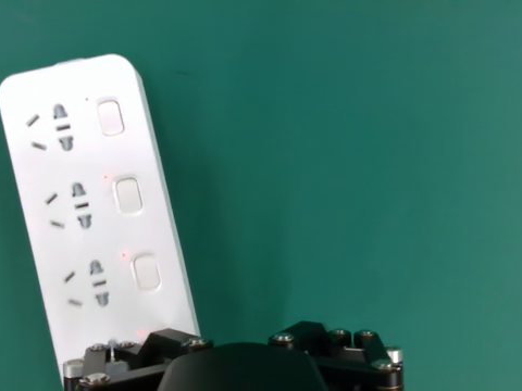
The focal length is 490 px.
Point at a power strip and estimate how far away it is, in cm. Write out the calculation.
Pixel: (73, 103)
Edge pixels: (26, 226), (166, 194)
Apparent span = sqrt((166 - 26)^2 + (226 - 194)^2) = 144 px
Real span: about 7.5 cm
Distance = focal length * real span / apparent span = 490 * 7.5 / 144 = 25.5 cm
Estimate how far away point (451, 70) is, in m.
0.295
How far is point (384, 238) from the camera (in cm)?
29.5
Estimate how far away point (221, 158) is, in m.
0.291
